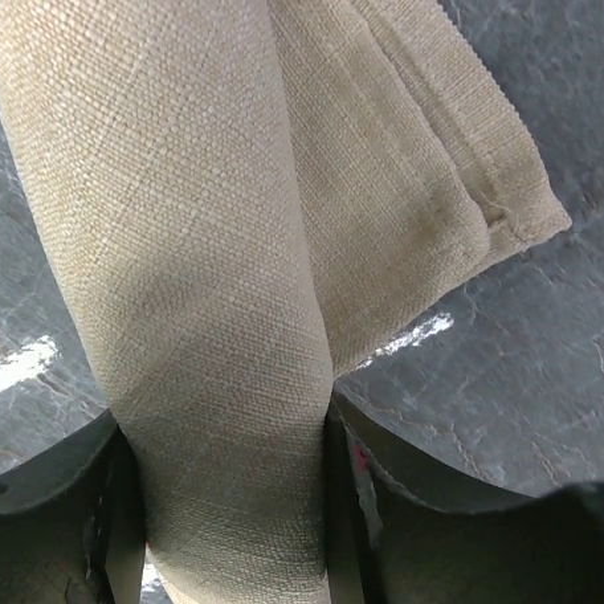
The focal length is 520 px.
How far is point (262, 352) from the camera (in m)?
0.10
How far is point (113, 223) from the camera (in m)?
0.09
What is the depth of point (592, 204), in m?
0.12
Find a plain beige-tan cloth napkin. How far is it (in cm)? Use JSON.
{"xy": [262, 179], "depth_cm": 9.3}
